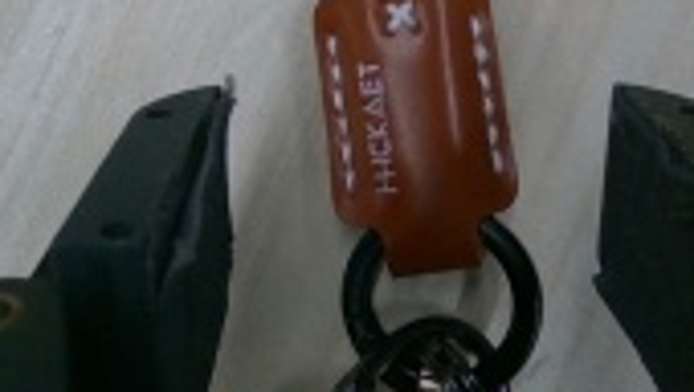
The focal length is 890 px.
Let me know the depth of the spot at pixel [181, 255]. I'd say 3.1 inches.
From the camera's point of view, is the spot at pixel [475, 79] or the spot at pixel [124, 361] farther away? The spot at pixel [475, 79] lies farther out.
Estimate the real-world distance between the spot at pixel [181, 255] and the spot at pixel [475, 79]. My estimate is 2.1 inches.
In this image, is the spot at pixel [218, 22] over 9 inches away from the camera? no
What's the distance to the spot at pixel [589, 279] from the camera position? Its depth is about 5.1 inches.
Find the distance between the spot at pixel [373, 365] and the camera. 4.6 inches, roughly.
